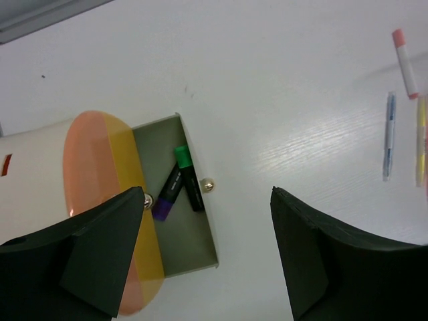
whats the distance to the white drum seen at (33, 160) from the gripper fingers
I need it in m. 0.17 m
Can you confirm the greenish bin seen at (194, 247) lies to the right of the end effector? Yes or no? No
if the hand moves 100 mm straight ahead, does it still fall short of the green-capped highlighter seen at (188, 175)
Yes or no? Yes
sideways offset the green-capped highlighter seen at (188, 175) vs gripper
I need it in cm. 3 cm left
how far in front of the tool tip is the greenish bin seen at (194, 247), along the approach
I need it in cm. 7 cm
